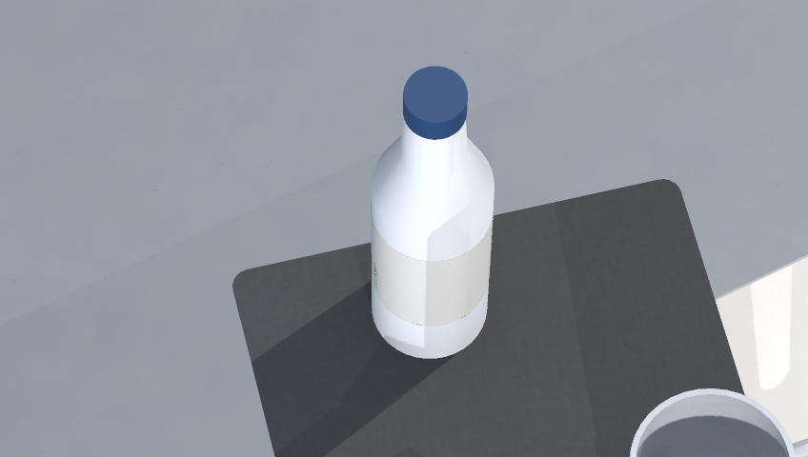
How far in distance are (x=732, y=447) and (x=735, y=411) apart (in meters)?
0.041

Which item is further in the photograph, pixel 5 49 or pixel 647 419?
pixel 5 49

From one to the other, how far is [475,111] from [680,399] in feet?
2.934

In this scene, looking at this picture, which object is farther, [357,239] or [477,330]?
[357,239]

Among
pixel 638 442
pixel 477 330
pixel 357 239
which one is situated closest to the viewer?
pixel 638 442

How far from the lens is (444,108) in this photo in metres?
1.739

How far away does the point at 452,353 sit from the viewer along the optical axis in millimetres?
1936

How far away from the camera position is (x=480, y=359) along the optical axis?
6.352 ft

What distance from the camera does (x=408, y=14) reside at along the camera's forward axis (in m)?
2.721

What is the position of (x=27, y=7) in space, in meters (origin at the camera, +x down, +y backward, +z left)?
(-0.161, -2.722, 0.273)

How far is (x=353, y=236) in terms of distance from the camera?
2.641 metres

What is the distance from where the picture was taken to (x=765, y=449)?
6.027 feet

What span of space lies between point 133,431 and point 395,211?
2.625 feet

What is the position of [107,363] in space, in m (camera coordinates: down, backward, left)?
(0.093, -2.596, 0.205)

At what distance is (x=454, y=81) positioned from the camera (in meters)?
1.746

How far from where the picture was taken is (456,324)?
6.252ft

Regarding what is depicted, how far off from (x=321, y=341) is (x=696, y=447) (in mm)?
207
